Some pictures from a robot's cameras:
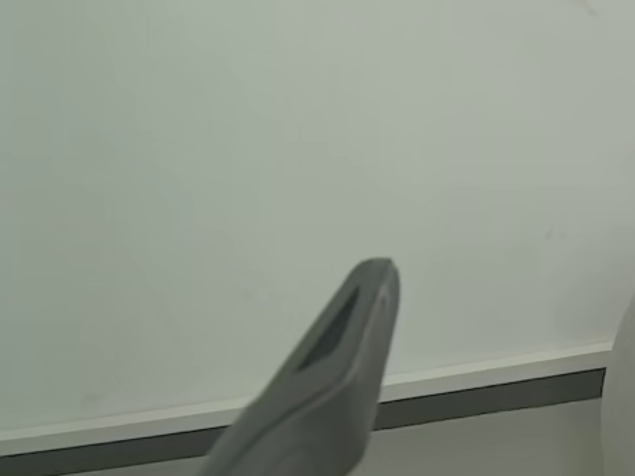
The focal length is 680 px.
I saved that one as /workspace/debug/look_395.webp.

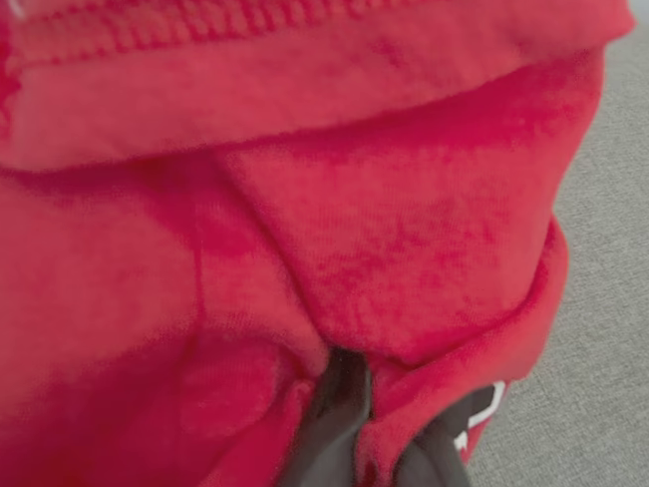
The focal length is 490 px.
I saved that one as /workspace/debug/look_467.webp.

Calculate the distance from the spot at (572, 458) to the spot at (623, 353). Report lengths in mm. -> 46
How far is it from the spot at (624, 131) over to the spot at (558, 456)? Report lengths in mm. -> 176
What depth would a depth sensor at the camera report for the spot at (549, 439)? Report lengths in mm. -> 140
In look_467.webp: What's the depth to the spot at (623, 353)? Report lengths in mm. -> 159
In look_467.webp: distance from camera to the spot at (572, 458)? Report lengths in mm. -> 137
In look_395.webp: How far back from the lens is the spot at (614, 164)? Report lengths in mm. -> 574
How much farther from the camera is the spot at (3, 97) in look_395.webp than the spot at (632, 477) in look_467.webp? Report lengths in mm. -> 531
